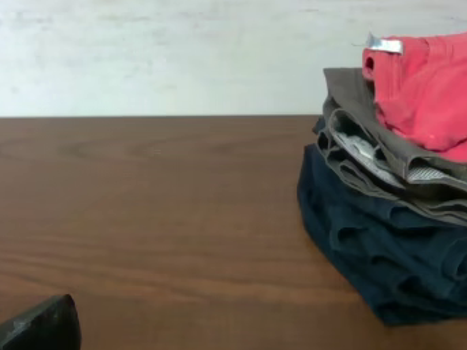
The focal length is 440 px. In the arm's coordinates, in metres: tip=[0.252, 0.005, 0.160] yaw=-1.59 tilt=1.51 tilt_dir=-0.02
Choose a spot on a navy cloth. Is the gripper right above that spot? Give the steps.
Navy cloth: at (430, 270)
Going straight down, the gripper lands: below the image
Error right in the image ~ 0.084 m
Error up in the image ~ 0.164 m
Image right, in the arm's axes = (cos(yaw), sin(yaw)) = (cos(-1.59), sin(-1.59)) = (-0.019, -1.000)
Image up, in the arm's axes = (-sin(yaw), cos(yaw)) = (1.000, -0.019)
Move = error right * image right + error up * image up = 0.084 * (-0.019, -1.000) + 0.164 * (1.000, -0.019) = (0.162, -0.087) m
Goal = tip + move = (0.252, 0.005) + (0.162, -0.087) = (0.414, -0.082) m
Length of the move = sqrt(0.162**2 + (-0.087)**2) = 0.184 m
Lined up (within 0.02 m)? 0.184 >= 0.02, so no
